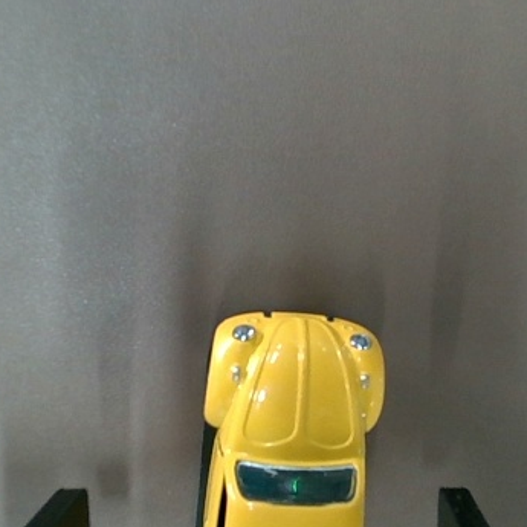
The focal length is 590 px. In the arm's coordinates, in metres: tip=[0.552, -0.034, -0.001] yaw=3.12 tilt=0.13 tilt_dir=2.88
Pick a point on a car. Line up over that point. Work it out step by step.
Car: at (284, 483)
Going straight down, the gripper lands at: (265, 499)
Gap right in the image ≈ 0.004 m
Gap up in the image ≈ 0.014 m
Image right, in the arm's axes = (cos(yaw), sin(yaw)) = (cos(3.12), sin(3.12)) = (-1.000, 0.022)
Image up, in the arm's axes = (-sin(yaw), cos(yaw)) = (-0.022, -1.000)
Move = gap right × image right + gap up × image up = 0.004 × (-1.000, 0.022) + 0.014 × (-0.022, -1.000) = (-0.004, -0.014) m
Target = tip + move = (0.552, -0.034) + (-0.004, -0.014) = (0.548, -0.048) m
Distance to move = √((-0.004)² + (-0.014)²) = 0.015 m
Lined up before the move (within 0.02 m)? 0.015 < 0.02, so yes
